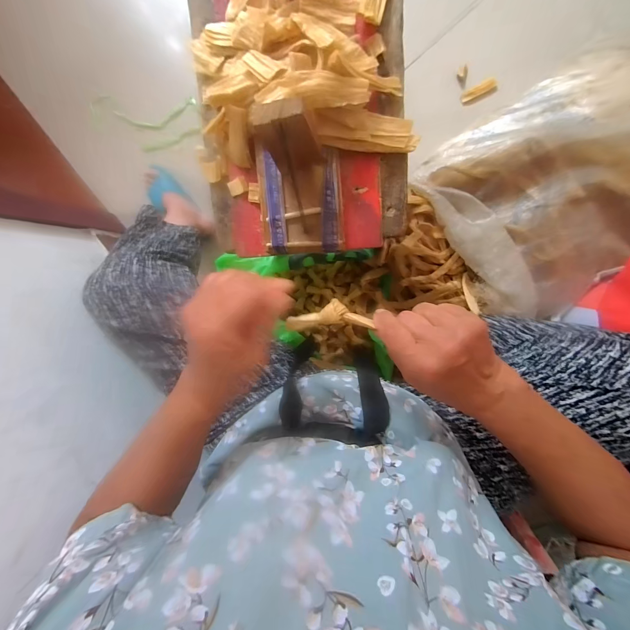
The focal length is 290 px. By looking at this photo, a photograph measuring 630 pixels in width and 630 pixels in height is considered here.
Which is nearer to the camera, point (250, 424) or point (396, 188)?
point (396, 188)

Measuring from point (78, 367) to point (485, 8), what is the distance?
1.087 metres

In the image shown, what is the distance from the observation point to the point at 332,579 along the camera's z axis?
7.63 inches

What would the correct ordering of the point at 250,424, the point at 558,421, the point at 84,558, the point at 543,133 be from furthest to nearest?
the point at 543,133
the point at 250,424
the point at 558,421
the point at 84,558

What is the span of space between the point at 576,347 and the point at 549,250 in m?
0.236

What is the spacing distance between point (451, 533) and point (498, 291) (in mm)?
427

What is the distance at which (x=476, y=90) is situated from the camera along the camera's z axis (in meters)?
0.636

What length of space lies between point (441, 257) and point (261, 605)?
1.746 ft

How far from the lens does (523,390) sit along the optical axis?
0.258 metres

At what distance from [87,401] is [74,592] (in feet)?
1.045

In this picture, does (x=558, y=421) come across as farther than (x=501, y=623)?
Yes

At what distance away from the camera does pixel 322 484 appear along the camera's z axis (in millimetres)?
250

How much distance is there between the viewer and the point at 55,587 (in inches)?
8.16

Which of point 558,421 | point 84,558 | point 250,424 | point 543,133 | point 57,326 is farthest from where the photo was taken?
point 57,326

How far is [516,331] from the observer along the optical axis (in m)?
0.463

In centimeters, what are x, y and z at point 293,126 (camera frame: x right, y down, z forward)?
(-1.8, -15.6, 23.7)

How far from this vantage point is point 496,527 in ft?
0.907

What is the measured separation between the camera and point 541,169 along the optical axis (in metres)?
0.498

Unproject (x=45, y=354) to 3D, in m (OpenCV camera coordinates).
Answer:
(-0.425, 0.061, 0.469)

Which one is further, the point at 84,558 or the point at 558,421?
the point at 558,421

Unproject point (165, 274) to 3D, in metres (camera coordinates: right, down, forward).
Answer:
(-0.219, -0.061, 0.431)

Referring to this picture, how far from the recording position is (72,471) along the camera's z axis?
1.294 ft
